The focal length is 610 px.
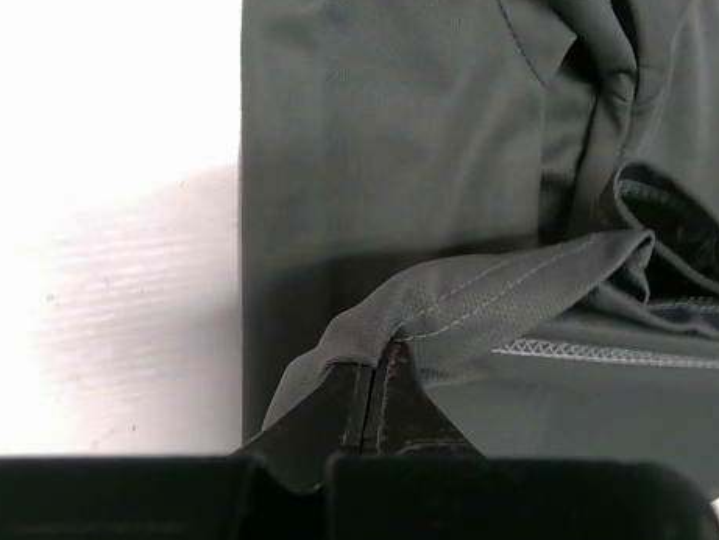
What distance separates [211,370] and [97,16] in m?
0.121

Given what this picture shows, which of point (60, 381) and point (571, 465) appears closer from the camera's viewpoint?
point (571, 465)

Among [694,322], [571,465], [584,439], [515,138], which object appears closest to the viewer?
[571,465]

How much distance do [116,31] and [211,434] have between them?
5.55 inches

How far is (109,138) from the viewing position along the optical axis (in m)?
0.201

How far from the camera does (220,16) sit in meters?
0.200

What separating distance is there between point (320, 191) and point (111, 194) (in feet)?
0.225

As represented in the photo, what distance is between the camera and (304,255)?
223 millimetres

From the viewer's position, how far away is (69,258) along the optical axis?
0.677ft

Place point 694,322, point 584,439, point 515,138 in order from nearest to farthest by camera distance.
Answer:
point 694,322
point 584,439
point 515,138

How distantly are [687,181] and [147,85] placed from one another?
21.6 centimetres

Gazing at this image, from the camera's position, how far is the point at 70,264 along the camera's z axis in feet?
0.679

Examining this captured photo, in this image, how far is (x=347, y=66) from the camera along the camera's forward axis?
213 millimetres

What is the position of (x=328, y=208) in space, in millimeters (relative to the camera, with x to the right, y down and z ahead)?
(-11, -22, 222)

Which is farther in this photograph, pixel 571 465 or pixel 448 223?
pixel 448 223

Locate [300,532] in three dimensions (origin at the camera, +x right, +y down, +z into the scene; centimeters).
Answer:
(-0.5, 2.1, 4.8)

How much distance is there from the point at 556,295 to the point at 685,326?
4.5 cm

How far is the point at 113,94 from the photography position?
0.199 metres

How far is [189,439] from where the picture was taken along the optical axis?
0.754 ft

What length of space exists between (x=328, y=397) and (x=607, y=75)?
0.184 meters

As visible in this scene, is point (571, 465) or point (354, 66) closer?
point (571, 465)

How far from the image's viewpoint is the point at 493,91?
0.227 m

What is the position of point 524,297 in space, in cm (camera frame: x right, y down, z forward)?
(4.2, 0.7, 15.3)
